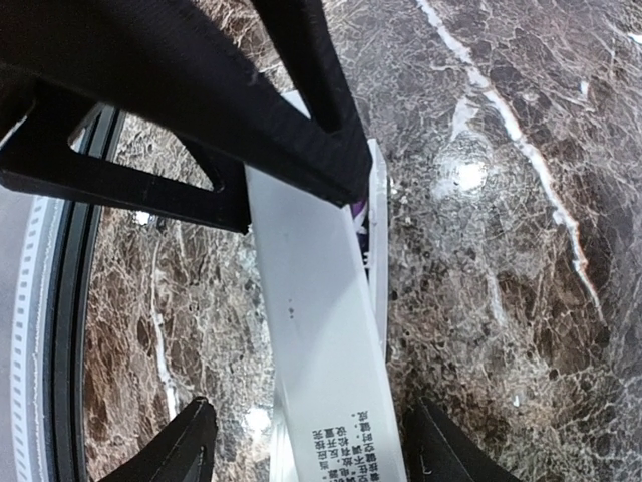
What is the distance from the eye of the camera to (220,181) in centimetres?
10.2

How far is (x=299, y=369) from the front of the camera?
0.273 feet

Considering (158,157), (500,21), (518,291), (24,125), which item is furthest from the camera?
(158,157)

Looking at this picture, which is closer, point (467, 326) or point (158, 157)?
point (467, 326)

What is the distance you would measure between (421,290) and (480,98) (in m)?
0.077

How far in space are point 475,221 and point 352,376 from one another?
2.53 inches

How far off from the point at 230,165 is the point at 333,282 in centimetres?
4.9

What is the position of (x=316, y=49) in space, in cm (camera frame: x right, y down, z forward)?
(0.1, -3.9, 6.2)

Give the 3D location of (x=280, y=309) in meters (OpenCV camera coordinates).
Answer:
(-0.008, 0.018, 0.088)

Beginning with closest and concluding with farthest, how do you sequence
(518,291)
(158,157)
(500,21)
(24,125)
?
(24,125), (518,291), (500,21), (158,157)

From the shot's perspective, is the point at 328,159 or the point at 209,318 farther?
the point at 209,318

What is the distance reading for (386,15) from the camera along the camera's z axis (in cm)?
14.2

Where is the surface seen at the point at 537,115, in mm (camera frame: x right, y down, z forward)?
(84, -47, 104)

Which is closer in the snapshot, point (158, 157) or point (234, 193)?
point (234, 193)

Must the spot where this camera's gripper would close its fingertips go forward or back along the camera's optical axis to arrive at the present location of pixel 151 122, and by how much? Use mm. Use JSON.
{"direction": "back", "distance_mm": 50}

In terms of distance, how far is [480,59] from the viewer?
0.118 m

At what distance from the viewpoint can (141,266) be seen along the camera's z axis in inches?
6.24

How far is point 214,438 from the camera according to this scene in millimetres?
92

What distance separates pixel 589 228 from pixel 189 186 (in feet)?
0.416

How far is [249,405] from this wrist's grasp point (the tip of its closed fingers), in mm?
36

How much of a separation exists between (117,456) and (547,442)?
19.2 cm

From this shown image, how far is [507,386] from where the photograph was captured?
0.088 metres

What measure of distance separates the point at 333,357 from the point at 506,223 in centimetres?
7.0

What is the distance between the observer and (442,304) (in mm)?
103

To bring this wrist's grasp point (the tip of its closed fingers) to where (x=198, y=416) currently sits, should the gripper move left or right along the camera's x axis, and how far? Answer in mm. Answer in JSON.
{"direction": "left", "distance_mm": 31}

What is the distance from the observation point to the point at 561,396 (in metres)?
0.080

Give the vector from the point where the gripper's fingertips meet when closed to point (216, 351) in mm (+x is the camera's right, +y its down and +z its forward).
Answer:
(-39, -8, 36)
